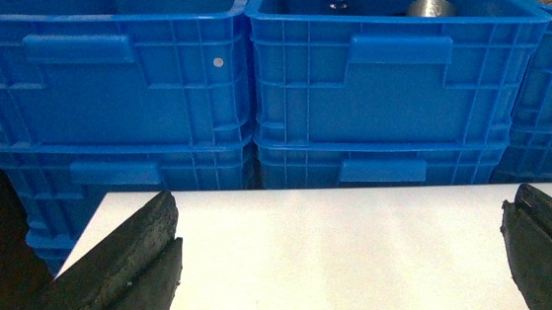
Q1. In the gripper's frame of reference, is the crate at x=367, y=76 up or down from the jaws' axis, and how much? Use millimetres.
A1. 113 mm down

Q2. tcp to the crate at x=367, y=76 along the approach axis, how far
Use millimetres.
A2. around 320 mm

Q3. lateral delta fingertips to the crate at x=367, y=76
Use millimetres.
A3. 56 mm to the right

